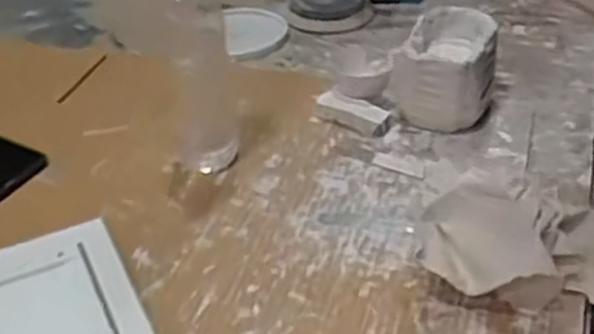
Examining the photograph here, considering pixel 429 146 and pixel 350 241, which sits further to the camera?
pixel 429 146

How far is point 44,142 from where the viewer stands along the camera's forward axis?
76.6 cm

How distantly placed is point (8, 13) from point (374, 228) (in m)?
0.68

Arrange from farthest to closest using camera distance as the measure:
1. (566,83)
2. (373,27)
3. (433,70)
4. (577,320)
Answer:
(373,27) > (566,83) > (433,70) > (577,320)

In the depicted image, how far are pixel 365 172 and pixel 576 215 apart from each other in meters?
0.19

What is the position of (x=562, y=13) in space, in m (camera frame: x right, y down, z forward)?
(0.330, -0.191, 0.957)

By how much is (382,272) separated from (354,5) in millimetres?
469

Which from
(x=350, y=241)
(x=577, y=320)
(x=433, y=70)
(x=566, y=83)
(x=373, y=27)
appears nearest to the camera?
(x=577, y=320)

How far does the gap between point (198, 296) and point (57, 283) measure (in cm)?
11.0

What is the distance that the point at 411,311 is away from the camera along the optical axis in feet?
1.88

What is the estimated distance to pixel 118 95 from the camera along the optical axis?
0.83 m

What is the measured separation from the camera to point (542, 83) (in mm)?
831

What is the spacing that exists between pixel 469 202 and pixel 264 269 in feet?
0.56

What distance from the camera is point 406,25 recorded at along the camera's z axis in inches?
38.27

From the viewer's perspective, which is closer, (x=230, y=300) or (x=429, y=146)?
(x=230, y=300)

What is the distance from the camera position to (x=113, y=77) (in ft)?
2.85

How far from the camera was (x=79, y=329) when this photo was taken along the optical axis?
55.4 cm

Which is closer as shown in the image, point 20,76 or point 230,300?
point 230,300

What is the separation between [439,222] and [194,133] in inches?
11.16

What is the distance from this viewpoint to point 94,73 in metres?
0.89

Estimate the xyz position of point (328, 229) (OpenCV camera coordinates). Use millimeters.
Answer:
(27, 53, 649)

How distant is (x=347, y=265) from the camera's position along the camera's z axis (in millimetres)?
608

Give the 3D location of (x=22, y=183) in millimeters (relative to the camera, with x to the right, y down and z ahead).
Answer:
(-259, 16, 717)
